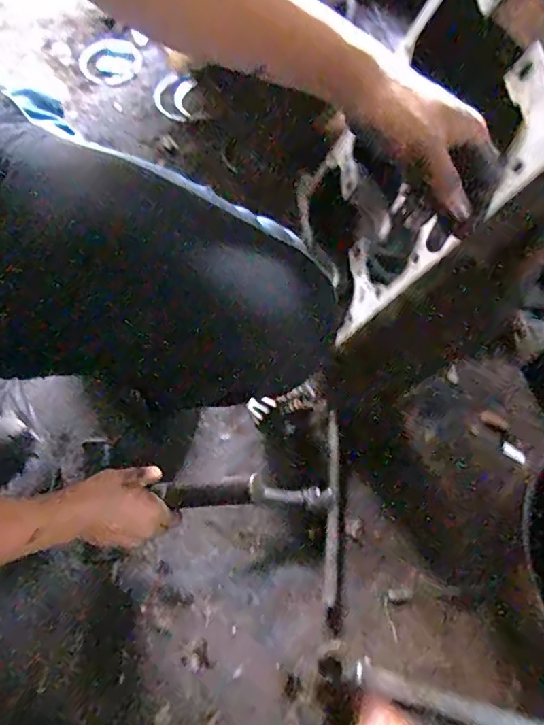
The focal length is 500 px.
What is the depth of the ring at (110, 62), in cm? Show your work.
Opposite edges: (77, 61), (142, 61)
Real size ≈ 14.1 cm
Size in pixels = 142 − 77 = 65 px
Distance = focal length × real size / size in pixels = 500 × 14.1 / 65 = 108.5 cm
